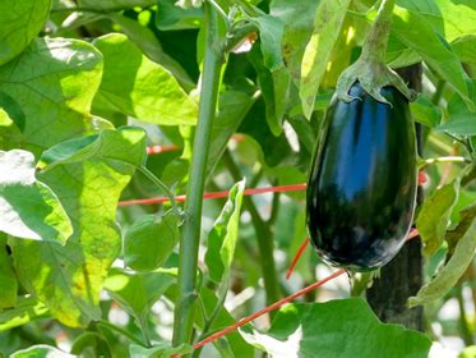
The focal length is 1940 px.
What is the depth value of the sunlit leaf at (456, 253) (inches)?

63.6 inches

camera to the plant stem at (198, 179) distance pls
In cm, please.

158.2 centimeters

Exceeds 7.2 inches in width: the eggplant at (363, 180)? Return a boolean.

false

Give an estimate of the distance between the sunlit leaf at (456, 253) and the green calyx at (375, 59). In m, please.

0.225 meters

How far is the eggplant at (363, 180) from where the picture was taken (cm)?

145.0 centimeters

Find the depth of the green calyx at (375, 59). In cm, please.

146.7 centimeters

